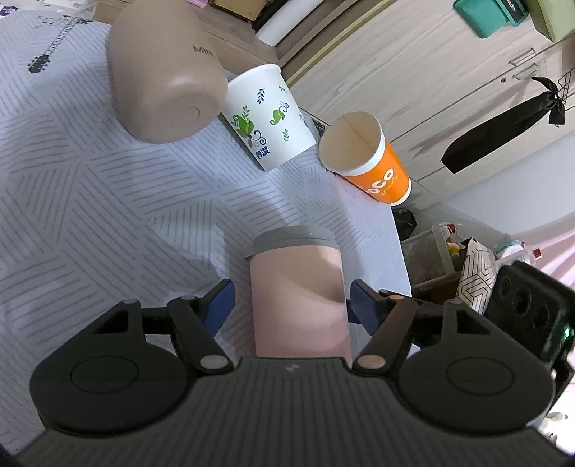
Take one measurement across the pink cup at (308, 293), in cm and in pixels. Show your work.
True span ≈ 5.4 cm
Endpoints: (252, 298), (344, 291)
Span in pixels = sqrt((344 - 252)^2 + (298 - 291)^2) = 92 px
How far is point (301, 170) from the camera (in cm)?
28.4
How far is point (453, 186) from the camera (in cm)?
115.6
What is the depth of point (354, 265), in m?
0.285
